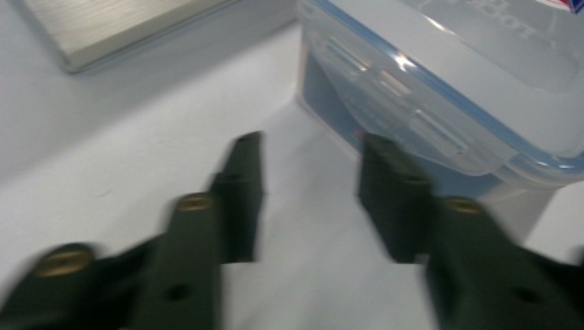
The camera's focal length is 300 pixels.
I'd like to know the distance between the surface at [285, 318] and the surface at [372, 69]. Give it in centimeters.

about 10.3cm

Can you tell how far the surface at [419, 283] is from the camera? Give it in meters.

about 0.133m

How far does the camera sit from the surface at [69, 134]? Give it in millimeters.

about 153mm

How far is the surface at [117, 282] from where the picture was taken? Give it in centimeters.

about 6.3cm

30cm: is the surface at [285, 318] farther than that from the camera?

no

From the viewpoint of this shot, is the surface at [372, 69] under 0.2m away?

yes

